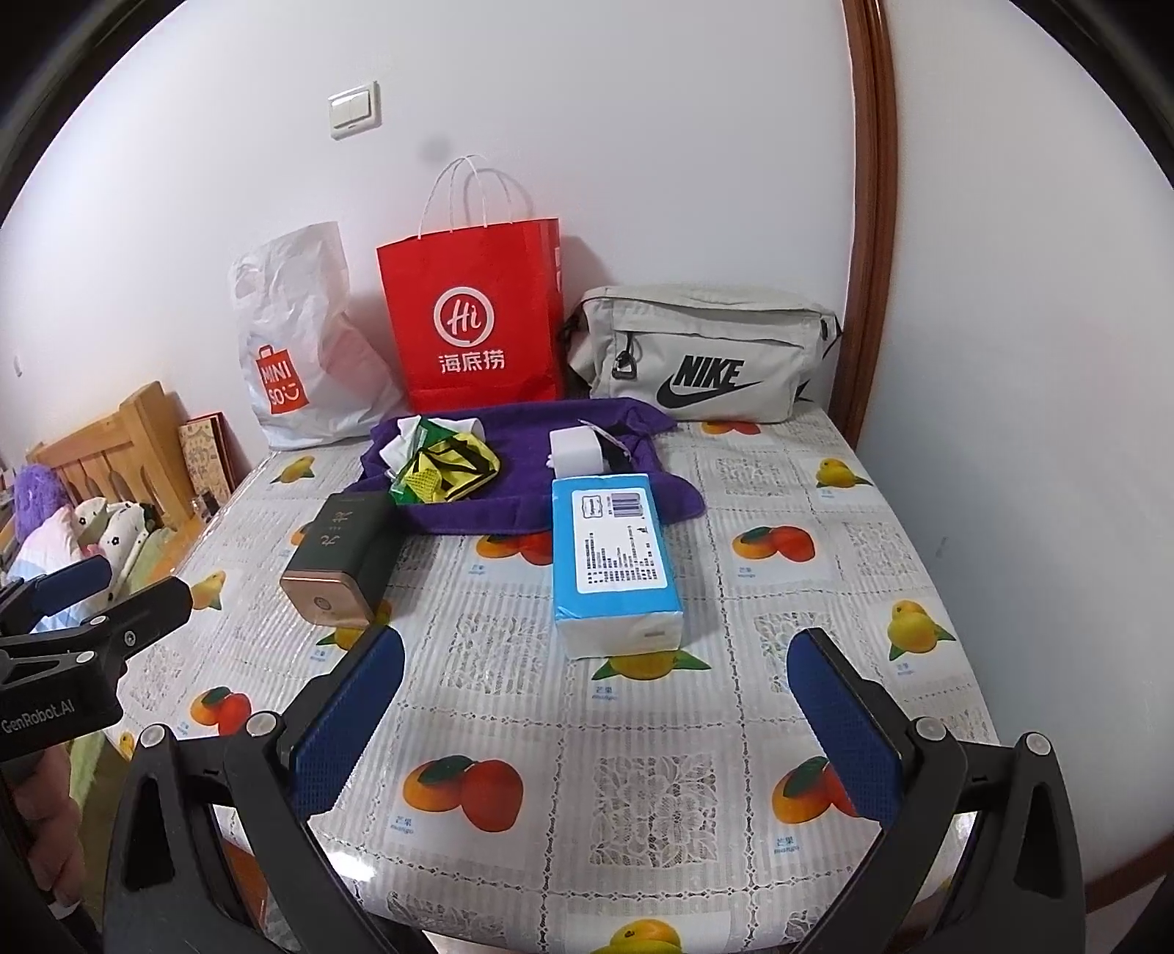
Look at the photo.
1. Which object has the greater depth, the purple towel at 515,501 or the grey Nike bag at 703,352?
The grey Nike bag.
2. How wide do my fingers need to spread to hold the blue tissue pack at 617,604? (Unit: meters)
0.085 m.
